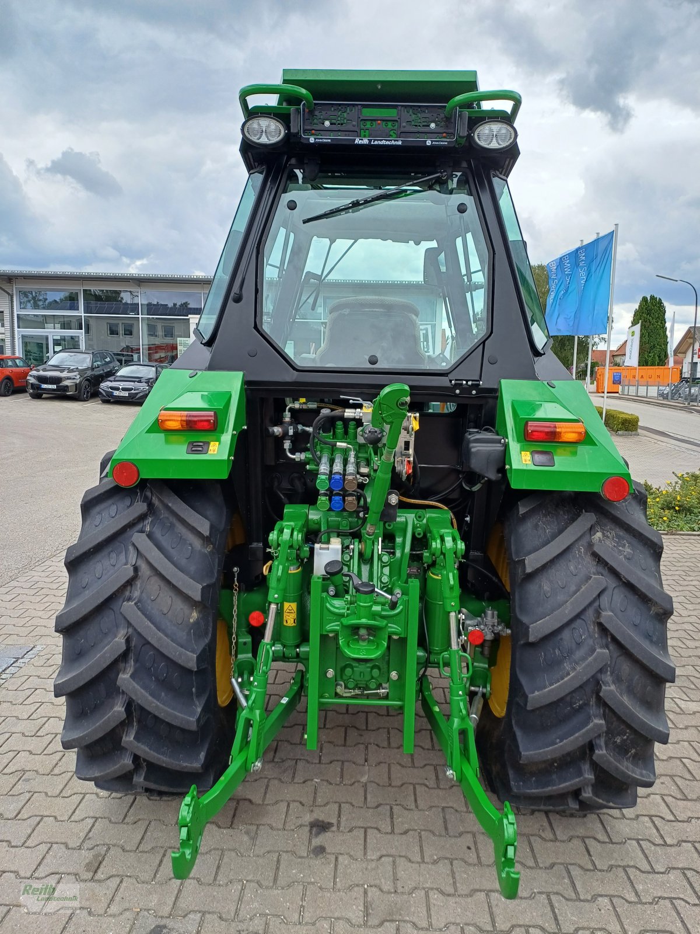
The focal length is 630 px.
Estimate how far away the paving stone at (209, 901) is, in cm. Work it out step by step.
Edges: (176, 908), (234, 907)
Actual size ≈ 19.1 cm
Apparent size = √((234 − 176)² + (908 − 907)²) = 58 px
Depth = focal length × actual size ÷ apparent size = 630 × 19.1 ÷ 58 = 207.5 cm
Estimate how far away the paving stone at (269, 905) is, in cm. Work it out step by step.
Edges: (238, 909), (302, 909)
Actual size ≈ 20.6 cm
Apparent size = 302 − 238 = 64 px
Depth = focal length × actual size ÷ apparent size = 630 × 20.6 ÷ 64 = 202.8 cm
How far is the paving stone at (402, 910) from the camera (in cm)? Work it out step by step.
Edges: (364, 910), (428, 910)
Actual size ≈ 20.6 cm
Apparent size = 428 − 364 = 64 px
Depth = focal length × actual size ÷ apparent size = 630 × 20.6 ÷ 64 = 202.8 cm
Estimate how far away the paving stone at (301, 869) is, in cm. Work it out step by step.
Edges: (279, 866), (332, 866)
Actual size ≈ 18.3 cm
Apparent size = 332 − 279 = 53 px
Depth = focal length × actual size ÷ apparent size = 630 × 18.3 ÷ 53 = 217.5 cm
